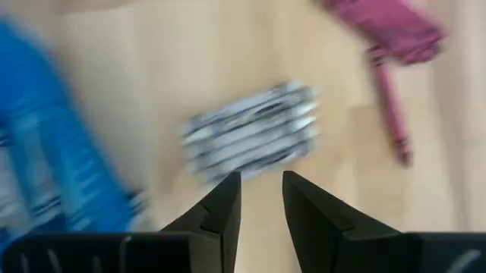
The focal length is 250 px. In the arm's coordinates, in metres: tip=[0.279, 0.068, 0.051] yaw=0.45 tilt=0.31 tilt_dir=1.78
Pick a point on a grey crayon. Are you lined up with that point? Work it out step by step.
Grey crayon: pixel (284, 88)
Spot straight below the gripper: (251, 160)
Offset right in the picture ≈ 0.023 m
Offset up in the picture ≈ 0.049 m
Picture right, in the arm's axes = (cos(yaw), sin(yaw)) = (cos(0.45), sin(0.45)) = (0.900, 0.435)
Picture up, in the arm's axes = (-sin(yaw), cos(yaw)) = (-0.435, 0.900)
Move = offset right × picture right + offset up × picture up = 0.023 × (0.900, 0.435) + 0.049 × (-0.435, 0.900) = (-0.001, 0.054) m
New position = tip + move = (0.279, 0.068) + (-0.001, 0.054) = (0.278, 0.122) m
Length of the move = √((-0.001)² + 0.054²) = 0.054 m
Lined up (within 0.02 m)? 0.054 ≥ 0.02, so no
